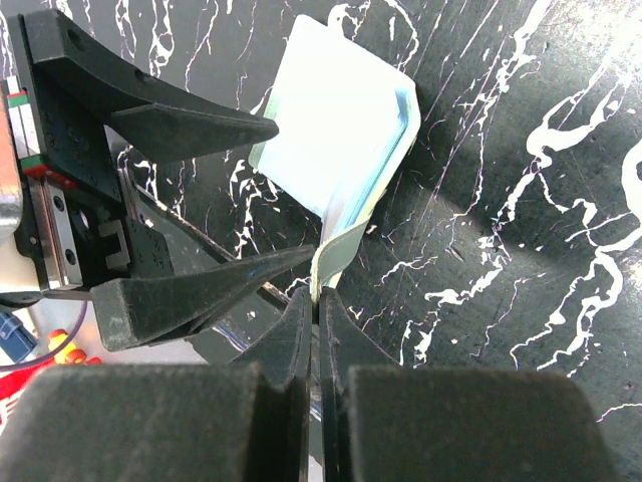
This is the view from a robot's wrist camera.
Input: Which is farther away in this picture, pixel (277, 117) or pixel (521, 270)? Tell me briefly.
Output: Probably pixel (277, 117).
Input: Which is farther away in this picture, pixel (191, 210) or pixel (619, 61)? Tell me briefly.
Output: Probably pixel (191, 210).
Input: Which is farther away in this picture, pixel (611, 232) or pixel (480, 236)? Tell me briefly.
Output: Probably pixel (480, 236).
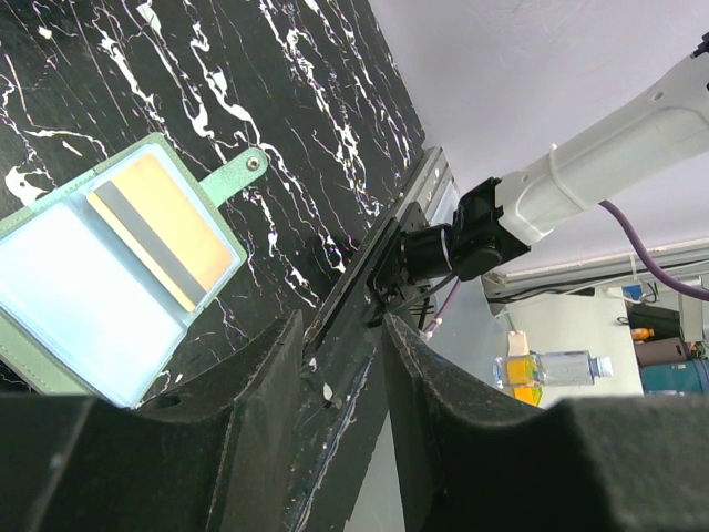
Input: Which is farther away in this picture, pixel (424, 420) or pixel (45, 170)? Tell me briefly.
Output: Probably pixel (45, 170).
Input: Which is farther away in this picture, pixel (213, 113) or pixel (121, 279)? Tell me briefly.
Output: Probably pixel (213, 113).
Input: Which is farther away in this picture, pixel (242, 452) or pixel (412, 176)? Tell me briefly.
Output: Probably pixel (412, 176).
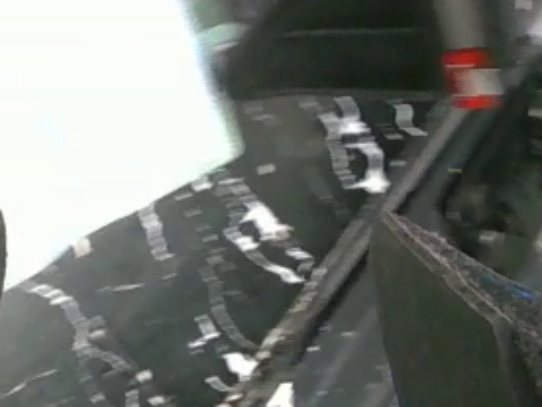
Input: Which is farther away in this picture, pixel (401, 280) or pixel (250, 343)? Tell me briefly.
Output: Probably pixel (250, 343).
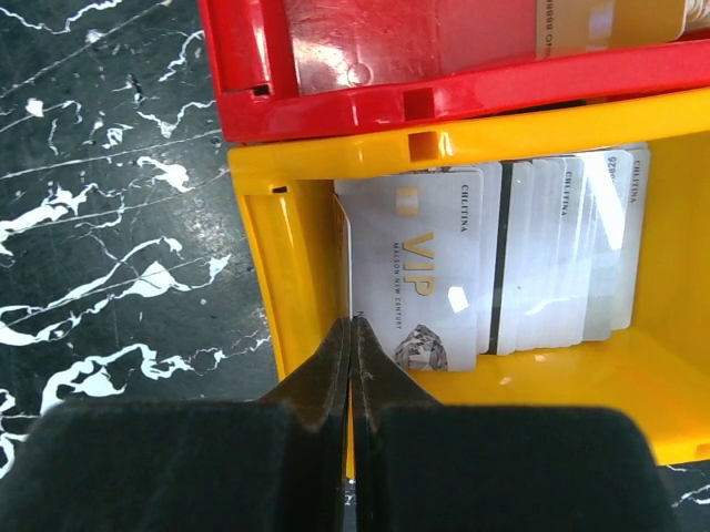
Input: Which is farther away in this picture, pixel (30, 358) or pixel (79, 492)? Tell me briefly.
Output: Probably pixel (30, 358).
